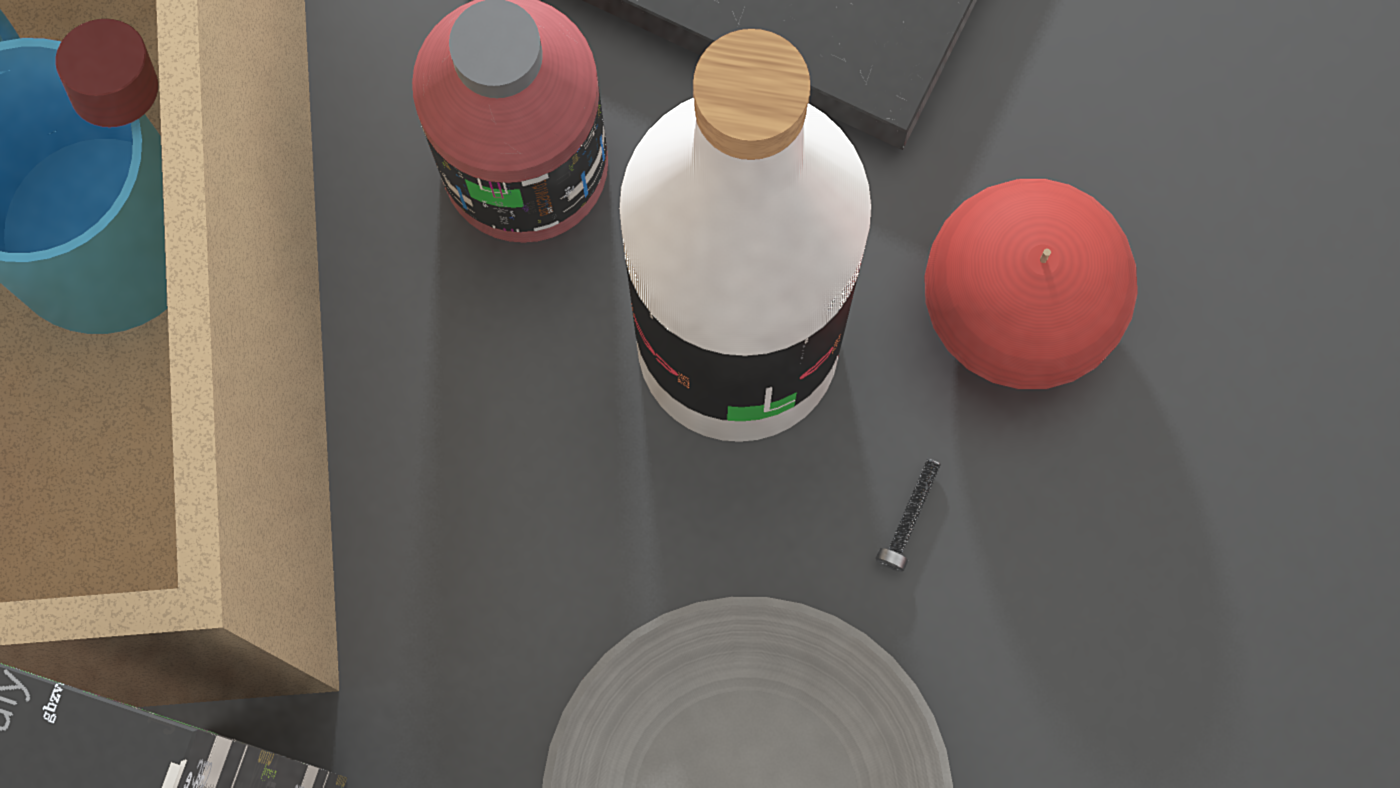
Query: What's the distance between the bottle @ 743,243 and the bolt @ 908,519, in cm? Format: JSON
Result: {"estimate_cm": 22.9}
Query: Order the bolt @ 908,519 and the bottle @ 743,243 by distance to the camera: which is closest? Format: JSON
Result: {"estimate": "bottle"}
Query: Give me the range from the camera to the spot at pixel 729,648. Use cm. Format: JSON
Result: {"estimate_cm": 88.9}
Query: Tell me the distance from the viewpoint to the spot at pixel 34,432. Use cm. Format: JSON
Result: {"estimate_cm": 91.6}
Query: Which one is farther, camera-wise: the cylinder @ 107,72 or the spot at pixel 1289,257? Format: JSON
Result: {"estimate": "spot at pixel 1289,257"}
